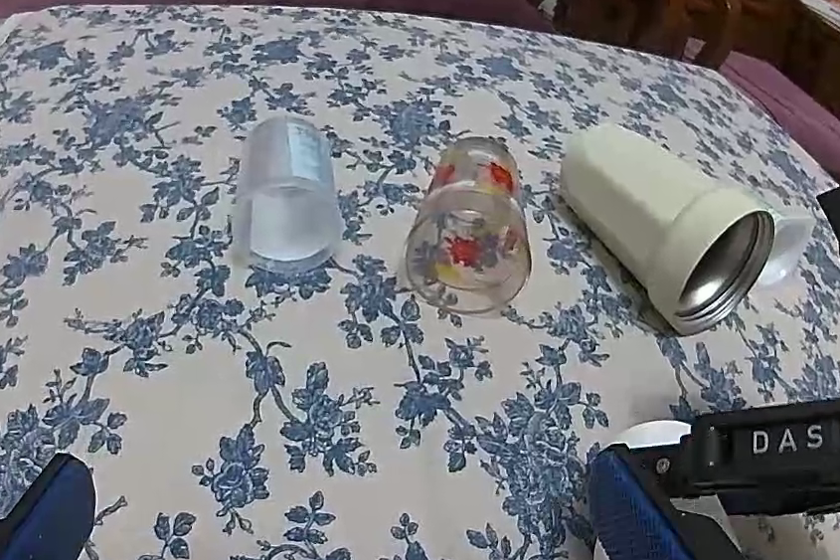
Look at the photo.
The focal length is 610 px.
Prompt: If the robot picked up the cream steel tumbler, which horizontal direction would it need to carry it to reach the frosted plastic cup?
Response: left

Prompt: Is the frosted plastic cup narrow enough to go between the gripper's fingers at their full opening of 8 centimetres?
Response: yes

